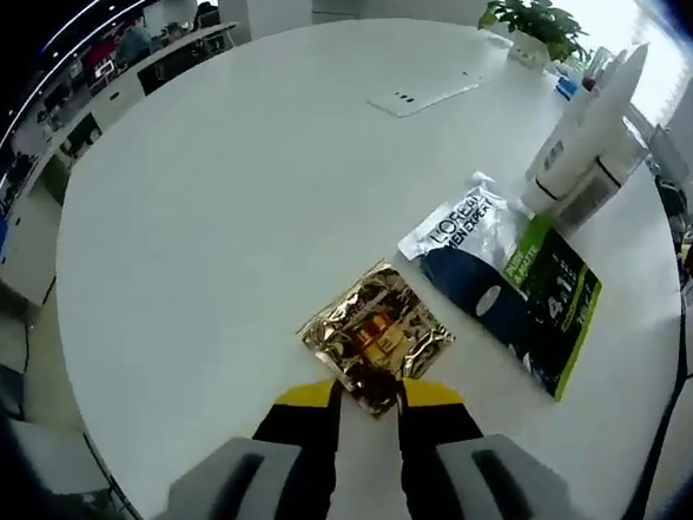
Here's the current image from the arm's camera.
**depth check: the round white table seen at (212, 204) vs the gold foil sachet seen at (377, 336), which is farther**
the round white table

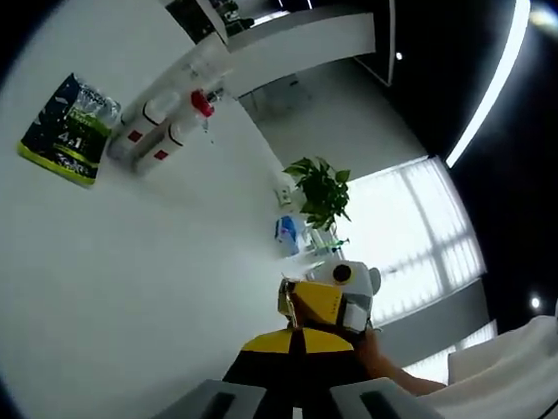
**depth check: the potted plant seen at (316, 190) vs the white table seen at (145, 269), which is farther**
the potted plant

